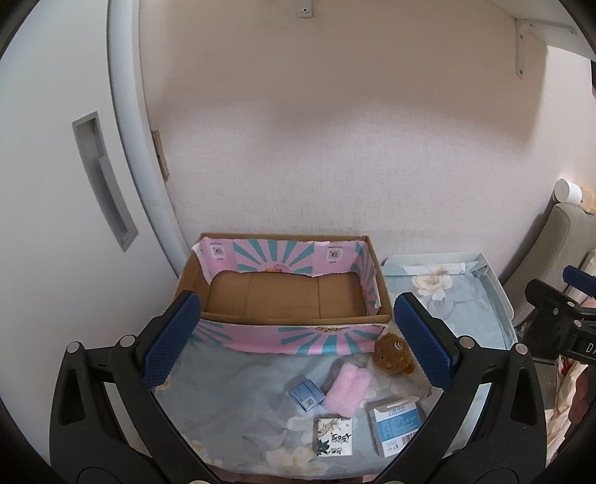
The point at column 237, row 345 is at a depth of 36.7 centimeters.
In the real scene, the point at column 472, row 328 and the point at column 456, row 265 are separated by 18.2 centimeters, point to point.
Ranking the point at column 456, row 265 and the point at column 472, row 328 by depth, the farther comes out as the point at column 456, row 265.
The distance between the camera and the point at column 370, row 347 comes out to 36.4 centimeters.
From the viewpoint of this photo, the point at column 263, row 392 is 30.9 centimeters away.
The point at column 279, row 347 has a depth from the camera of 36.7 centimeters.
